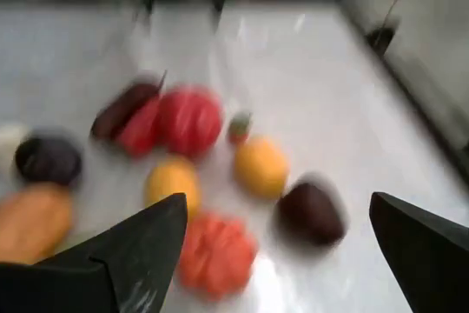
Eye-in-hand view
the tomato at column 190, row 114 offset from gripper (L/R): Left: 0.081m.
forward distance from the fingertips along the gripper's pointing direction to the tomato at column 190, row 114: 0.219m.
